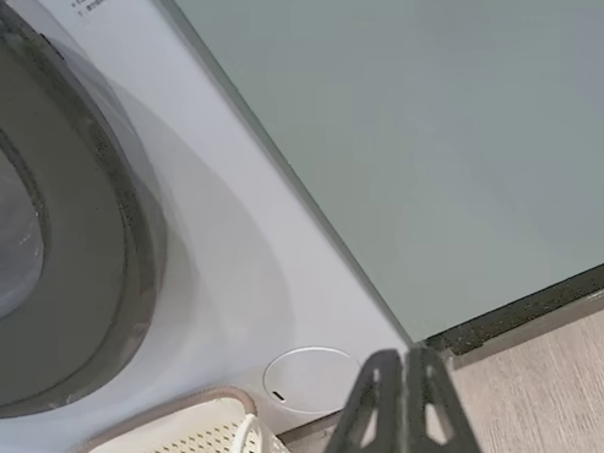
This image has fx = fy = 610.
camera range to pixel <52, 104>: 0.438 metres
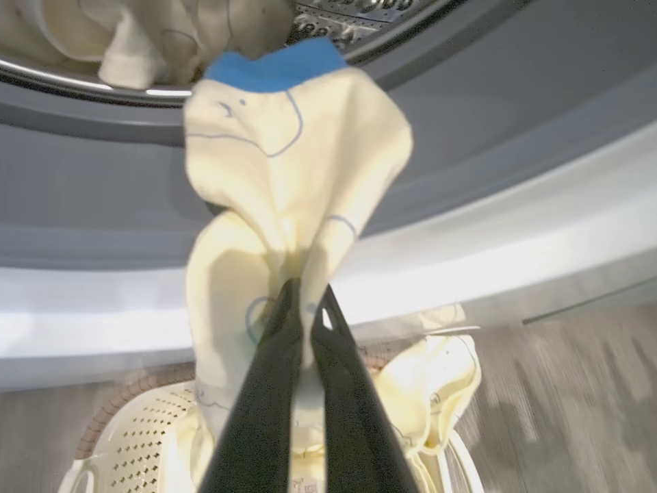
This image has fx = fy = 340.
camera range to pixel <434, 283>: 0.183 metres
